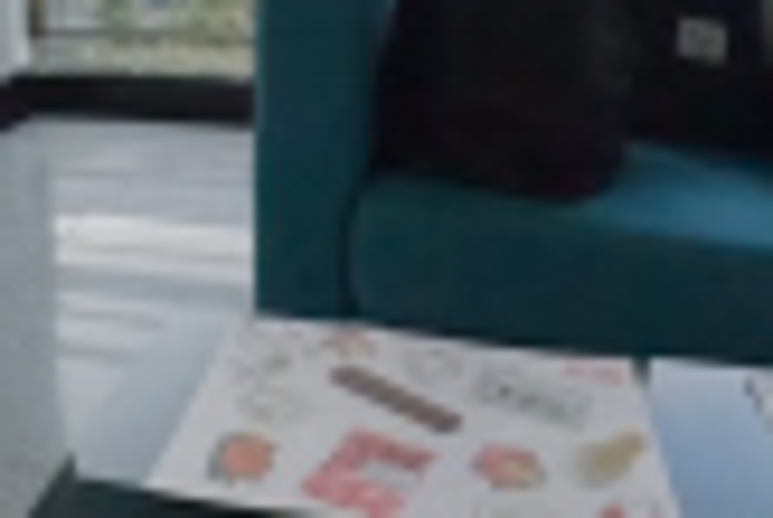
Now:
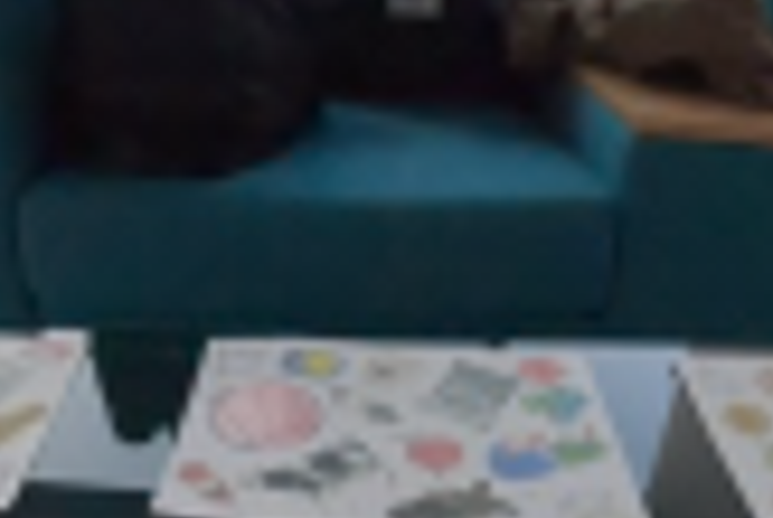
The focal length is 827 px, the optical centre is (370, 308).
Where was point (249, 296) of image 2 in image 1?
[589, 324]
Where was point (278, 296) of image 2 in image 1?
[626, 330]
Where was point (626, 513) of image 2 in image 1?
out of view
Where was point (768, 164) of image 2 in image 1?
out of view
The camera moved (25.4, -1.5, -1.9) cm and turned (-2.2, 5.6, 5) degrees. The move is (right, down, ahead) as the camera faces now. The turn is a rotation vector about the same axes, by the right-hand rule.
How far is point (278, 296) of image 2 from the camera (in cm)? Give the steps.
In image 1: (626, 330)
Lens distortion: too large to triangulate
Depth ≈ 79.0 cm
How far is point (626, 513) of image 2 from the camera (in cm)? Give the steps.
In image 1: out of view, so can't triangulate
Depth ≈ 34.4 cm
